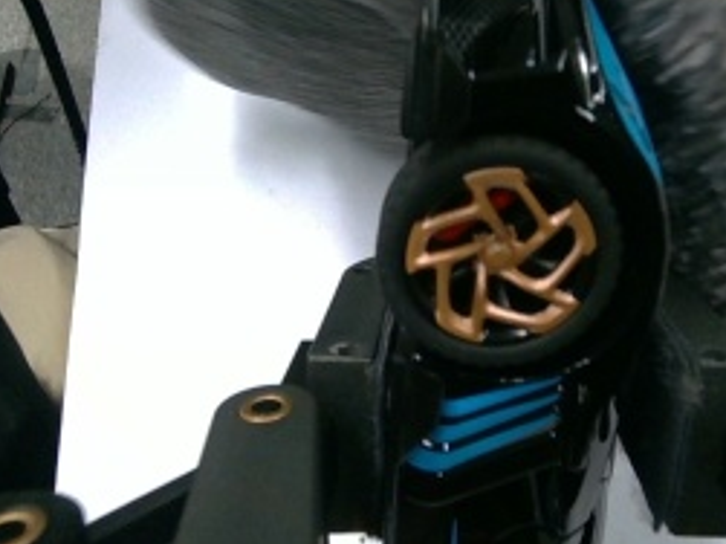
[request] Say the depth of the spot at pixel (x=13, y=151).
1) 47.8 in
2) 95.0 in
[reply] 1
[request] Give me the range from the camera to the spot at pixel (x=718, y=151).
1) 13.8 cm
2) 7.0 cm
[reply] 2
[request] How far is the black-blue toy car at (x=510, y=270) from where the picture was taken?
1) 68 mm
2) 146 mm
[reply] 1
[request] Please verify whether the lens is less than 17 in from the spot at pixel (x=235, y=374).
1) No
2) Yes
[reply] 2
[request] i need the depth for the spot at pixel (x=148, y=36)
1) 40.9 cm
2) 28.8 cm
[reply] 2
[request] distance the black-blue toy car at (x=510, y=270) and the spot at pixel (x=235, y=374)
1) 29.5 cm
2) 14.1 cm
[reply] 2
